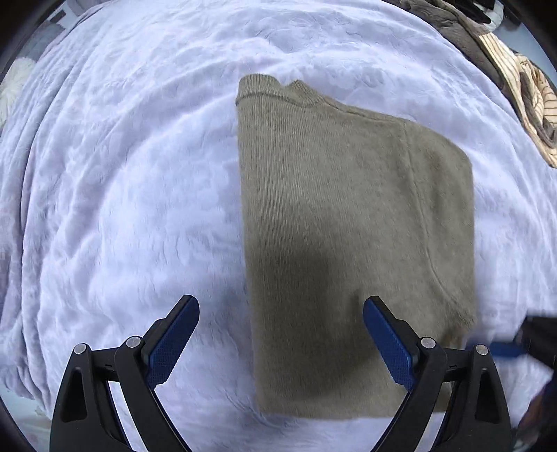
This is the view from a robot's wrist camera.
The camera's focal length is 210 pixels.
In the real scene, the spot at (x=228, y=183) and the white blanket at (x=122, y=191) are separated by 12.5 cm, point to point.
Straight-line distance, the spot at (x=182, y=392) to the spot at (x=100, y=248): 18.1 cm.
Looking at the spot at (x=100, y=248) and the spot at (x=288, y=179), what sits nearer the lens is the spot at (x=288, y=179).
From the viewpoint of this photo, the white blanket at (x=122, y=191) is 18.1 cm away.
The spot at (x=228, y=183) has a depth from the camera of 17.7 cm.
The spot at (x=195, y=111) sits 17.8 cm from the camera.
The spot at (x=169, y=258) appears at a camera distance of 17.9 cm.
The spot at (x=254, y=413) lies at a distance from the spot at (x=169, y=258) of about 18.0 cm.
